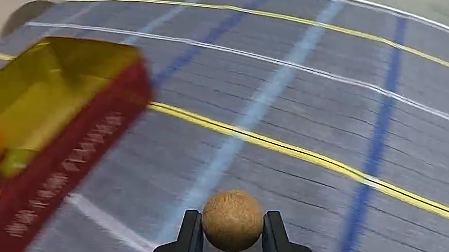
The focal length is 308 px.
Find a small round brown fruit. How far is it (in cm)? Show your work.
Pixel: (233, 221)
Opposite edges: (201, 221), (264, 221)
Span in pixels = 264 - 201 = 63 px
Real span ≈ 2.3 cm
Distance from the camera = focal length · real span / span in pixels = 308 · 2.3 / 63 = 11.2 cm
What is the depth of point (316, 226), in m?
0.175
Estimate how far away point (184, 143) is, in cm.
23.3
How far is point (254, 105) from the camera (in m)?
0.257
